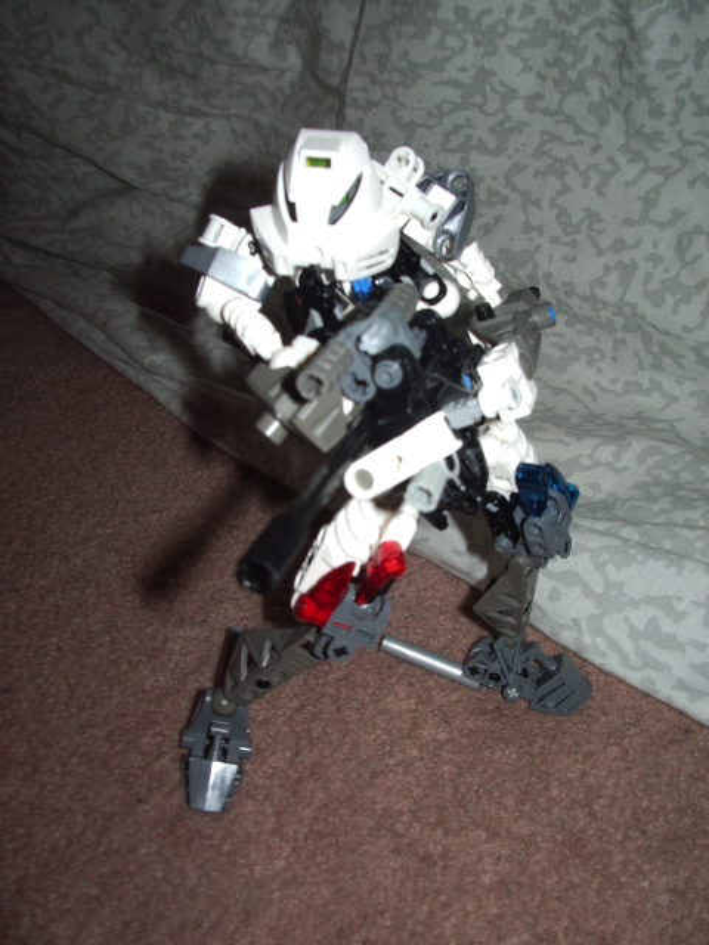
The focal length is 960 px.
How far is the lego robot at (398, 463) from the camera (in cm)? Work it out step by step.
Endpoints: (351, 134), (201, 810)
True size: about 21.9 cm
Apparent size = sqrt((351 - 201)^2 + (810 - 134)^2) = 692 px
Depth = focal length * true size / apparent size = 960 * 21.9 / 692 = 30.4 cm
